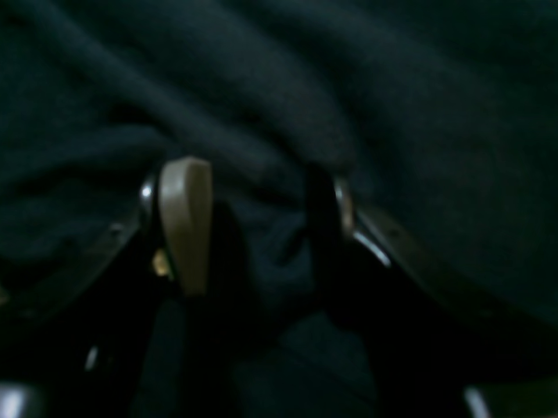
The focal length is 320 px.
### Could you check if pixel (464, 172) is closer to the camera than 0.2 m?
Yes.

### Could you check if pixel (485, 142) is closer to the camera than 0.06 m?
No.

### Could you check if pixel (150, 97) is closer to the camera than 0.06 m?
No.

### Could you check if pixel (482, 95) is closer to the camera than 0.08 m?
No.

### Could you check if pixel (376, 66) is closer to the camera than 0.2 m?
Yes.

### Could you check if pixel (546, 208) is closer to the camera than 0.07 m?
No.

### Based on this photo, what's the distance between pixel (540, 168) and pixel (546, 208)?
Approx. 0.015 m.

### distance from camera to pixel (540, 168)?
Approx. 0.125 m.

